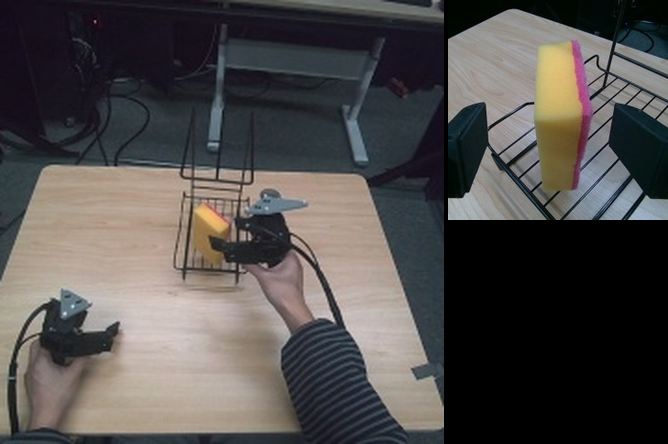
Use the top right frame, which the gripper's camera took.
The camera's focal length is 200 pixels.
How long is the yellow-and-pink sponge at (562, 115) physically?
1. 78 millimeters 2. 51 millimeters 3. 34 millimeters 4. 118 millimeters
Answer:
4
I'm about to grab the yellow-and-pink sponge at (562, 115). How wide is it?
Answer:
28 millimeters
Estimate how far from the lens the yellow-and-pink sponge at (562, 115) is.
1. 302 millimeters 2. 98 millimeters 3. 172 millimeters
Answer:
2
